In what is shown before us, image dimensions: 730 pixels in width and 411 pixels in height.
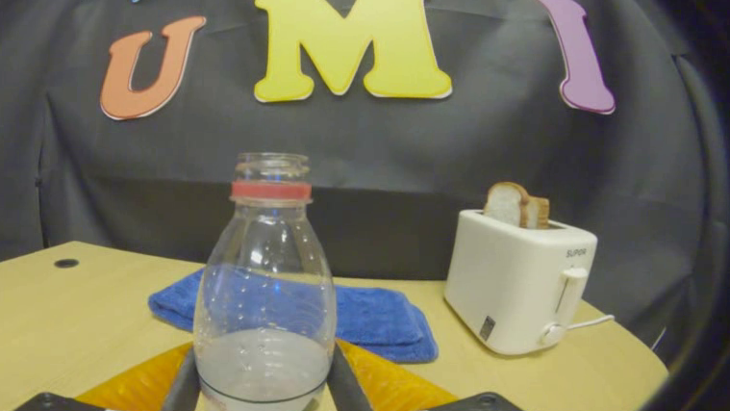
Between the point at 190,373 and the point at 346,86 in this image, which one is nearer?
the point at 190,373

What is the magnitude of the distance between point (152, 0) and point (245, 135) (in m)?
0.573

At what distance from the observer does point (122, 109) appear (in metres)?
0.555

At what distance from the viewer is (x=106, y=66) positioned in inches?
21.50

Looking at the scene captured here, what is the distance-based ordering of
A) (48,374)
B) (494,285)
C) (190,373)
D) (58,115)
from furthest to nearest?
(58,115), (494,285), (48,374), (190,373)

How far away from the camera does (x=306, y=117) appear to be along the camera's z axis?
558mm

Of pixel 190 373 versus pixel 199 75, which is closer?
pixel 190 373

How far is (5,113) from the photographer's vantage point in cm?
36.5

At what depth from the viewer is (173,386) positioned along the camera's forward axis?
76 millimetres

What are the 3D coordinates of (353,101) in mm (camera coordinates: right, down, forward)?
(-10, -212, 548)

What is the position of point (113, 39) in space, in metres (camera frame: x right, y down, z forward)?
(-0.603, -0.543, 0.536)

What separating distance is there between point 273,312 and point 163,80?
27.57 inches

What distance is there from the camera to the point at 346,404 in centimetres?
9.1

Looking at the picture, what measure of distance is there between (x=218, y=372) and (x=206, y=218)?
0.560 meters

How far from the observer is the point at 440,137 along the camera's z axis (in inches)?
21.18

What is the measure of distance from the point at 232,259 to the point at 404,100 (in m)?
0.512

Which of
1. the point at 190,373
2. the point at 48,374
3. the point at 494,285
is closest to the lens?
the point at 190,373

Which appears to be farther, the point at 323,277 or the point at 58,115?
the point at 58,115

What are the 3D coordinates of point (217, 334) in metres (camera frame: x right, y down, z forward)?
(-0.048, 0.051, 0.092)

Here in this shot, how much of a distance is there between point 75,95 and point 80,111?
0.071 metres

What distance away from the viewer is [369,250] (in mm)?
576

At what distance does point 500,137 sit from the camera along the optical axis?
526mm

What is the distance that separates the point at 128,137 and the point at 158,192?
173mm
